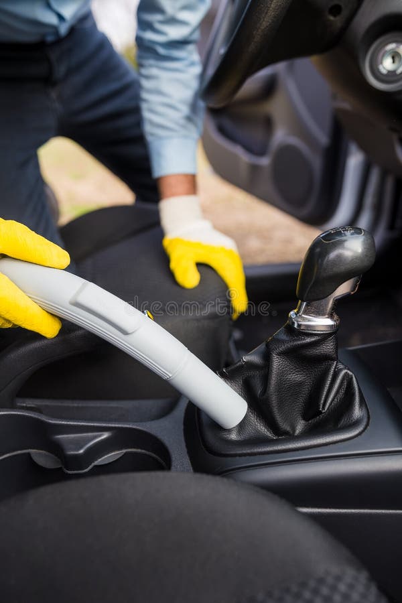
Q1. How far away from the viewer does the yellow glove on hand at <199, 248> sit?
Options: 4.141m | 0.970m | 2.004m
A1. 0.970m

Q2. Which is the closer of the two, the spot at pixel <183, 212> or the gear shift lever at <301, 362>?
Options: the spot at pixel <183, 212> | the gear shift lever at <301, 362>
A2. the gear shift lever at <301, 362>

Q3. What is the distance between the gear shift lever at <301, 362> and the black gear knob at <330, 276>, measured point to point?
Options: 0.639m | 0.091m | 0.334m | 0.174m
A3. 0.091m

Q4. Quick one: depth of the black gear knob?
Options: 0.188m | 1.501m | 0.751m | 0.375m
A4. 0.751m

Q5. Could you work out the distance between the spot at pixel <249, 443> and the yellow glove on hand at <199, 248>?
Options: 0.494m | 0.271m | 0.148m | 0.902m
A5. 0.271m

Q6. Estimate the distance between the camera and the spot at pixel <333, 153>.
Options: 1.371m | 0.772m
A6. 1.371m

Q7. what is distance of the spot at pixel <249, 443> to the camera
Options: 1.792m | 0.782m | 1.184m | 0.516m
A7. 0.782m

Q8. What is the distance between the camera and the spot at pixel <43, 501>?
Options: 0.299m | 0.137m | 0.653m
A8. 0.653m

